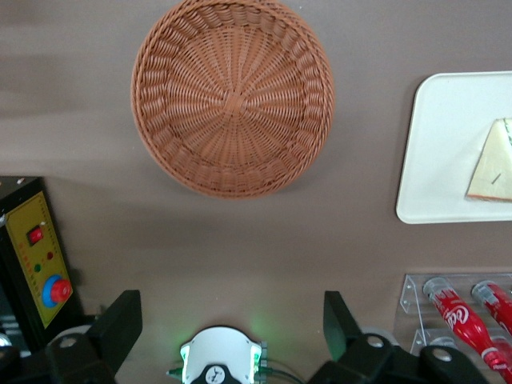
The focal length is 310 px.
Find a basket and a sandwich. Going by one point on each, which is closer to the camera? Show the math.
Basket: pixel (233, 96), depth ≈ 48.2 cm
Sandwich: pixel (492, 164), depth ≈ 54.4 cm
Depths: 48.2 < 54.4
Closer: basket
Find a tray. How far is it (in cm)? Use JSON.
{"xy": [440, 144], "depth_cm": 52.9}
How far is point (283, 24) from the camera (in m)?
0.406
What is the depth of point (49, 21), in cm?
44.8
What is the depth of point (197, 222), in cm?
58.9
